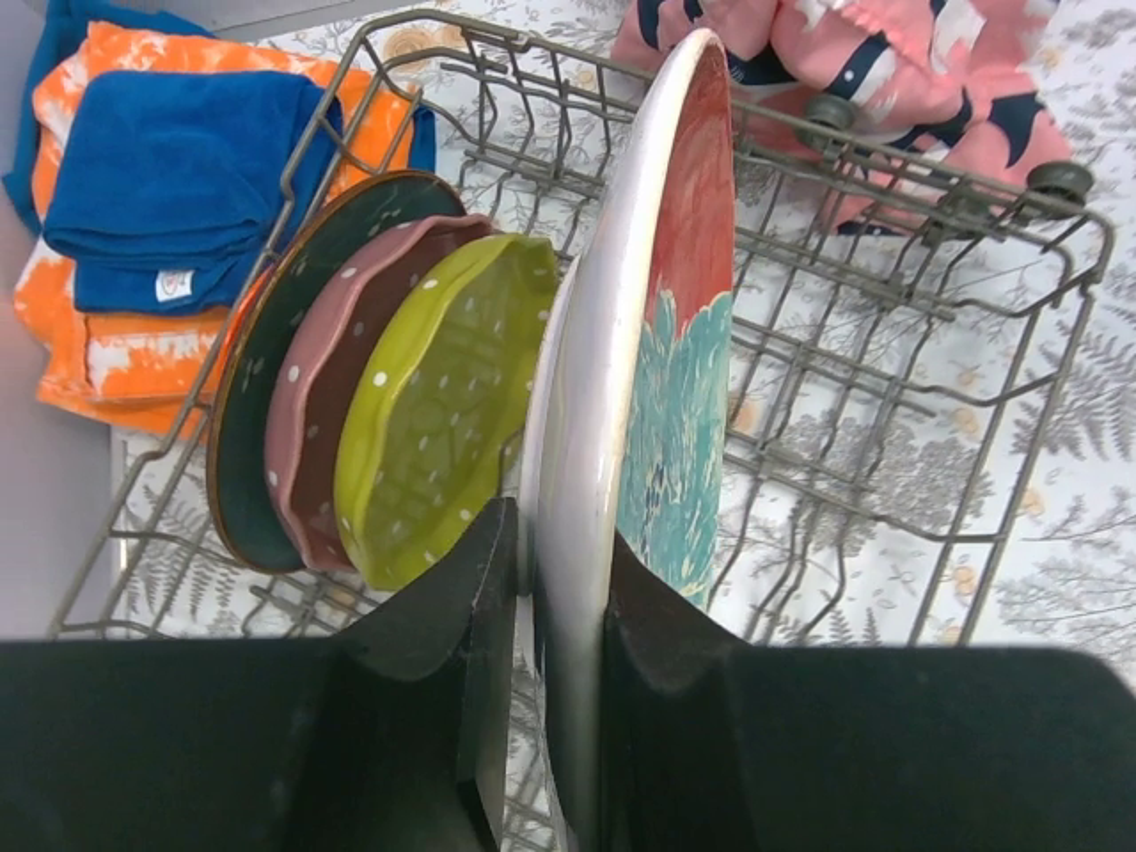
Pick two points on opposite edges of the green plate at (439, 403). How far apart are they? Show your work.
Real size ≈ 16.6 cm
Edge pixels: (374, 587), (500, 236)
Size in pixels = √((500 - 374)² + (587 - 236)²) = 373 px
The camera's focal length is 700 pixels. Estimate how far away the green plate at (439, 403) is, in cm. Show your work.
Distance = focal length · real size / size in pixels = 700 · 16.6 / 373 = 31.2 cm
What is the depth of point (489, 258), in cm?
29.3
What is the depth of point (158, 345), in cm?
43.2
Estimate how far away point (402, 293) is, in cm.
30.1
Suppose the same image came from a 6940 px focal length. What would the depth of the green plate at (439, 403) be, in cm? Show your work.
Distance = focal length · real size / size in pixels = 6940 · 16.6 / 373 = 308.9 cm
